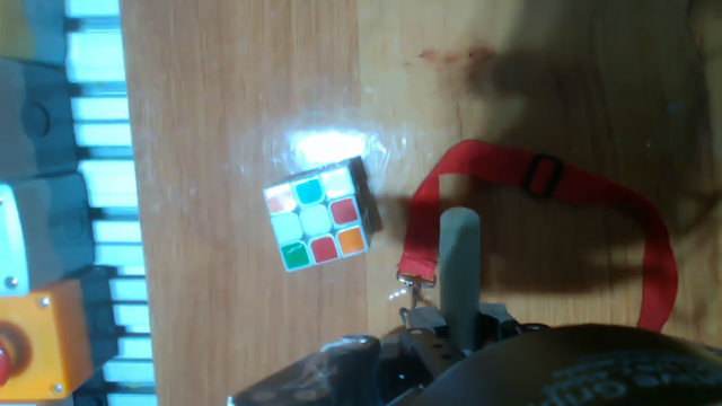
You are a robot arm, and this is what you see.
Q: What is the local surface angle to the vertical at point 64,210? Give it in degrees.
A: 1
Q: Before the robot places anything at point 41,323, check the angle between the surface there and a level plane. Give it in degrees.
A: 17
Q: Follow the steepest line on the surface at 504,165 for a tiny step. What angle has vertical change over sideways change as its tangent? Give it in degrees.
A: 6
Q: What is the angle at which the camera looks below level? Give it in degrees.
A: 81
